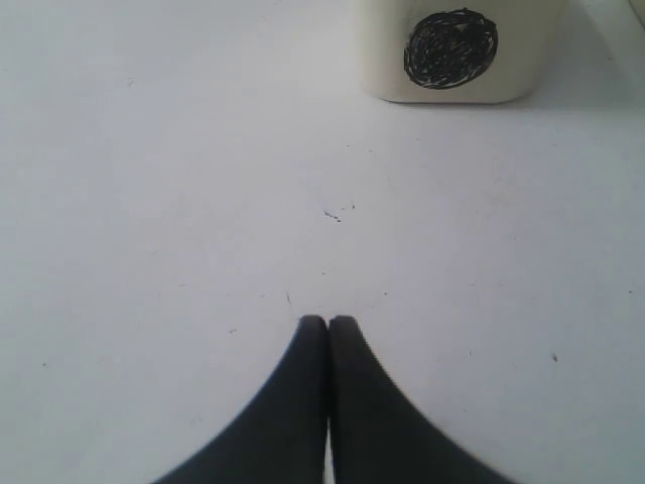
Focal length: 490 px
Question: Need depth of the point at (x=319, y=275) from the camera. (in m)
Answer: 0.286m.

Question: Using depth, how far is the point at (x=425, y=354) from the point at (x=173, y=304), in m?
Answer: 0.138m.

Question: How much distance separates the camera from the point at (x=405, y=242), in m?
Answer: 0.304m.

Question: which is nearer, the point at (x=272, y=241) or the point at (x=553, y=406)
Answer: The point at (x=553, y=406).

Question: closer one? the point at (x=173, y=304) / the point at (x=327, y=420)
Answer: The point at (x=327, y=420).

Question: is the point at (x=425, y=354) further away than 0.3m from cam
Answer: No.

